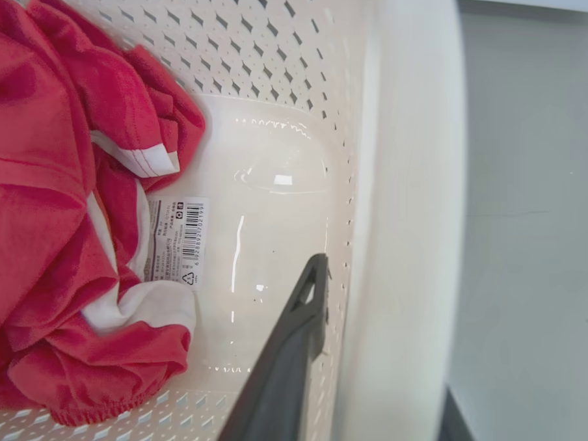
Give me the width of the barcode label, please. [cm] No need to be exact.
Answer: 3
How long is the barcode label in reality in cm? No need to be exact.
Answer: 5
